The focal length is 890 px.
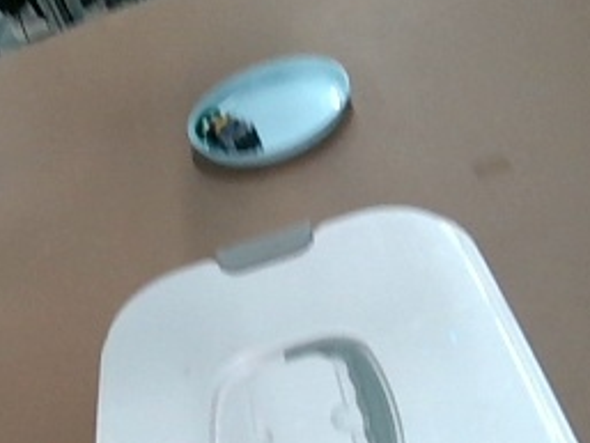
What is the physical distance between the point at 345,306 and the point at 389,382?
2.41 inches

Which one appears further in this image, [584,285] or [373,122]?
[373,122]

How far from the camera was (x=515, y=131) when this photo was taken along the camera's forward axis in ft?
2.894

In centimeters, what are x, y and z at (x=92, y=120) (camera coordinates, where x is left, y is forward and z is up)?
(26.4, 114.5, 13.2)

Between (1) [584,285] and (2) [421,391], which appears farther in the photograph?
(1) [584,285]

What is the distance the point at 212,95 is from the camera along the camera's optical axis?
1053 millimetres

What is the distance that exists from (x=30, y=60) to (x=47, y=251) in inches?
20.89

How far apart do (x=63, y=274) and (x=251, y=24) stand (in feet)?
1.630

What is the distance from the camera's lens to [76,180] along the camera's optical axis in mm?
1039

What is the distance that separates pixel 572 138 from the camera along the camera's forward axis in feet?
2.798

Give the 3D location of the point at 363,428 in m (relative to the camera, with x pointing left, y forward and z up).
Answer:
(-0.032, 0.436, -0.100)

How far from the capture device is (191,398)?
480 millimetres

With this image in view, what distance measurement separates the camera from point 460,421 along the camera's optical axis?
1.402 ft

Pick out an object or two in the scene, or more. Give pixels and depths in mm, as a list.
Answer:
- white box (382, 439): 428 mm

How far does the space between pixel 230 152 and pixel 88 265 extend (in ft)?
0.639

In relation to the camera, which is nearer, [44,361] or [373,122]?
[44,361]

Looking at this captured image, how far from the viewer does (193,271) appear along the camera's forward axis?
55.8 centimetres

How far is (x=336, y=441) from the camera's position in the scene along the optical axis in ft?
1.423
